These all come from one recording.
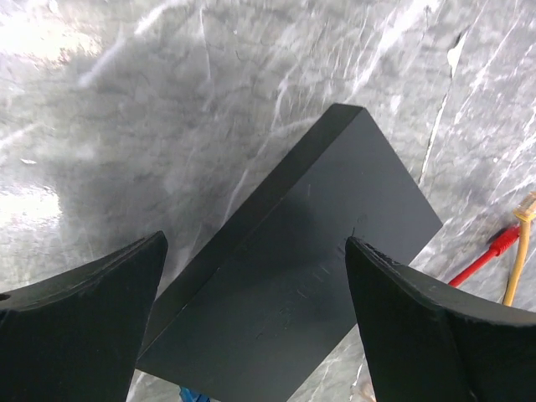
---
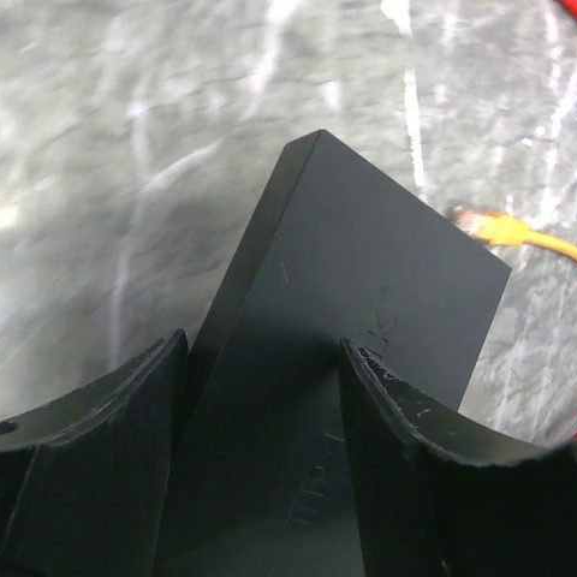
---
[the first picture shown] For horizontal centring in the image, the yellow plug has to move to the left.
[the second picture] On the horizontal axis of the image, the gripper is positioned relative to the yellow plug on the left.
